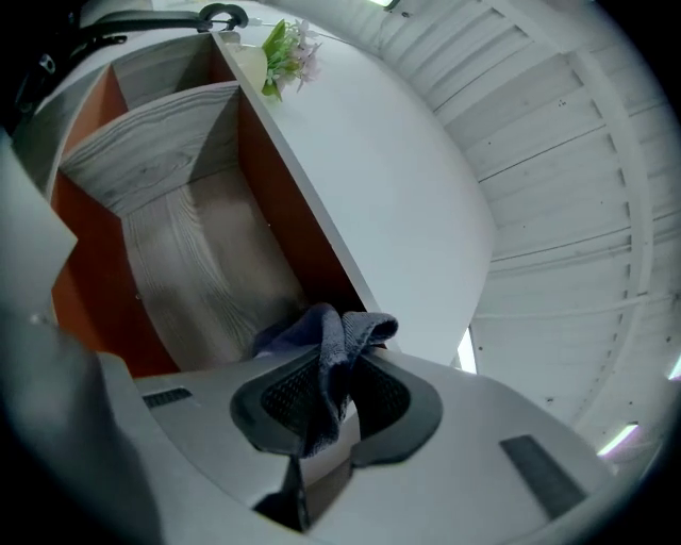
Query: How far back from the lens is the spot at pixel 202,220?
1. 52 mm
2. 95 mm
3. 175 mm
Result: 3
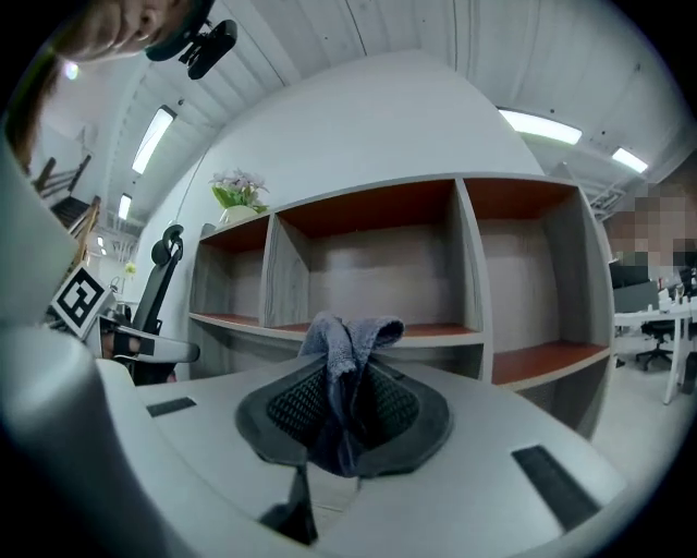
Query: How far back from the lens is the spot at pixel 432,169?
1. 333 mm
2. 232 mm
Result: 1
